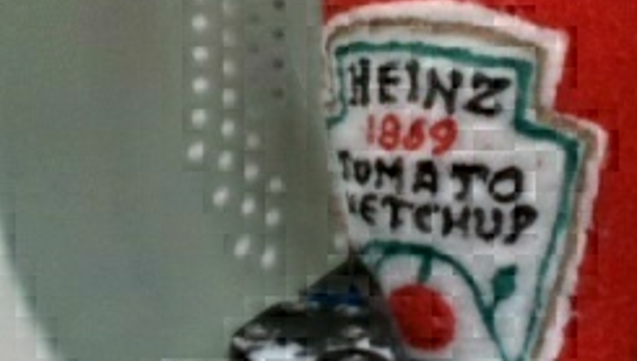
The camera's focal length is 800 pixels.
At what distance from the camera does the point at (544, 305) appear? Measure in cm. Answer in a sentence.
The z-distance from the camera to the point at (544, 305) is 14.8 cm.
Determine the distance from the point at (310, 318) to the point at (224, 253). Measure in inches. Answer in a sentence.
The segment joining the point at (310, 318) and the point at (224, 253) has a length of 2.9 in.
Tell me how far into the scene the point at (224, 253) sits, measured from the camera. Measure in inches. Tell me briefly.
The point at (224, 253) sits 8.0 in from the camera.
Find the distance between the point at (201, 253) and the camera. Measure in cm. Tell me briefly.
The depth of the point at (201, 253) is 20.2 cm.
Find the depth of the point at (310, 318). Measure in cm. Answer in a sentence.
The point at (310, 318) has a depth from the camera of 13.2 cm.
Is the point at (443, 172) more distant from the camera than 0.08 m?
Yes.
